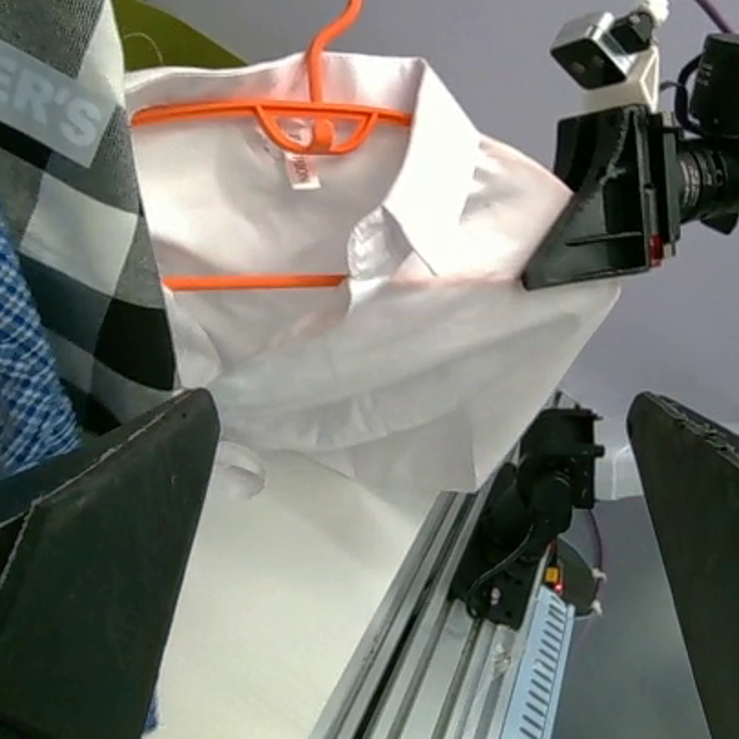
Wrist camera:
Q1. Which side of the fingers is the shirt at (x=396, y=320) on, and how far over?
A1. 21mm to the left, roughly.

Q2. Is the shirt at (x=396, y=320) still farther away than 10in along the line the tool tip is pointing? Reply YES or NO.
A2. NO.

